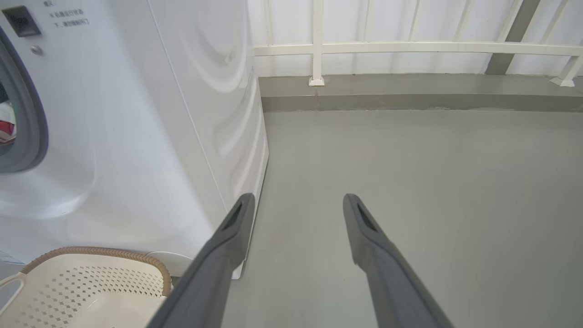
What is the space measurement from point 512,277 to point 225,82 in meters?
0.64

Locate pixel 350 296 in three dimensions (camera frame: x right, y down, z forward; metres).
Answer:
(0.108, 0.247, 0.413)

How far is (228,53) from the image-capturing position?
1.195 feet

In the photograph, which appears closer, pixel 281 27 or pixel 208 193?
pixel 208 193

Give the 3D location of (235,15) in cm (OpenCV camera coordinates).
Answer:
(-9.9, -25.9, 38.5)

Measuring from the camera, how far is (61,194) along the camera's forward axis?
0.31 metres

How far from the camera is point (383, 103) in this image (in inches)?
36.80

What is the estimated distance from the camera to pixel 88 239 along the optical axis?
357 mm

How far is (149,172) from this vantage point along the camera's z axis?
9.58 inches

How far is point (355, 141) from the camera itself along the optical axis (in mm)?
785

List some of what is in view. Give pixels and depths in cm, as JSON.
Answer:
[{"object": "white railing", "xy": [410, 48], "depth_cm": 90.2}, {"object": "basket", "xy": [95, 252], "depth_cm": 36.4}]

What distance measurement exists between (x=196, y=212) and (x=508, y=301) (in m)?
0.55

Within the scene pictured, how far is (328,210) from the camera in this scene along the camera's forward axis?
22.50 inches

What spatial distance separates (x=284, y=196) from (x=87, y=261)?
42.4 centimetres

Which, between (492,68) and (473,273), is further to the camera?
(492,68)

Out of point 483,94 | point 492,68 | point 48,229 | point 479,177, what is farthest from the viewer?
point 492,68

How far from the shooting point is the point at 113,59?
165 mm

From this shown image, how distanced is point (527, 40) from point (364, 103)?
2.482 ft
